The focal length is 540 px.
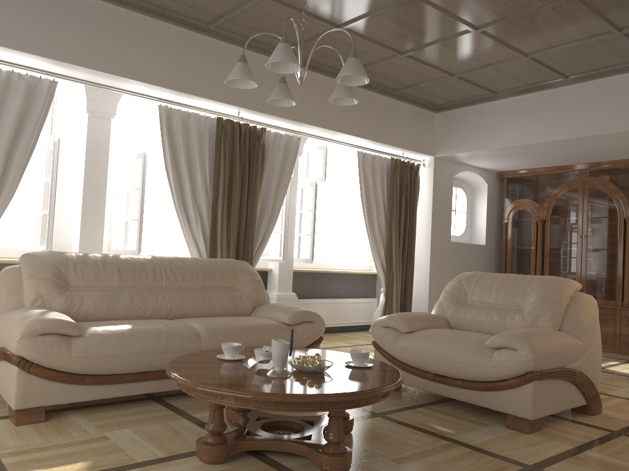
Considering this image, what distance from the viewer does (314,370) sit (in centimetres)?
256

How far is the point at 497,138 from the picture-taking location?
20.4 feet

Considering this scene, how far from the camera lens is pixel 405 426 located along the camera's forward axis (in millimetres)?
3126

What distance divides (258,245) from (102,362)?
2.54 meters

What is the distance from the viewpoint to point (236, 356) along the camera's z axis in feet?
9.48

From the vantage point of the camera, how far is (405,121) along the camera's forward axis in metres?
6.53

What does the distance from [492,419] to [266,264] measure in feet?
11.5

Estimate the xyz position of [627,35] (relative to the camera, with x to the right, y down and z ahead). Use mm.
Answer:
(2570, -1642, 4473)

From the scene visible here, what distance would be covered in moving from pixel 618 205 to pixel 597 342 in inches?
137

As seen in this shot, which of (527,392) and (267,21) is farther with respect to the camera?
(267,21)

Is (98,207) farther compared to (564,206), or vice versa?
(564,206)

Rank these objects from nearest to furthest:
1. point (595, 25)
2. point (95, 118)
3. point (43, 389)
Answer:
point (43, 389) → point (595, 25) → point (95, 118)

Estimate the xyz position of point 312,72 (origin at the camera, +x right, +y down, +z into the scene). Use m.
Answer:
(-0.02, -1.68, 5.60)

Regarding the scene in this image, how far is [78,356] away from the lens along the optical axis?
2951mm

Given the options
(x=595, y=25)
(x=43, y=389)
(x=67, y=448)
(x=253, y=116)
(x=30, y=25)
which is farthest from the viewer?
(x=253, y=116)

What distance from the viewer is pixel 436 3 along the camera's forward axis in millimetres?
4096

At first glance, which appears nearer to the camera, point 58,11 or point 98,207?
point 58,11

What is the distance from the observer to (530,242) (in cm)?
736

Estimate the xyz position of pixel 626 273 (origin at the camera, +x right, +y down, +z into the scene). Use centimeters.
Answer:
(365, 45, 637)

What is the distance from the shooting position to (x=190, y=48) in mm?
4718

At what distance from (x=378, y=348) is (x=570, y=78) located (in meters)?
3.53

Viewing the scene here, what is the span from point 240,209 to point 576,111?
3.53 m

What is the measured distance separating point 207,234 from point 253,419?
2.52 m
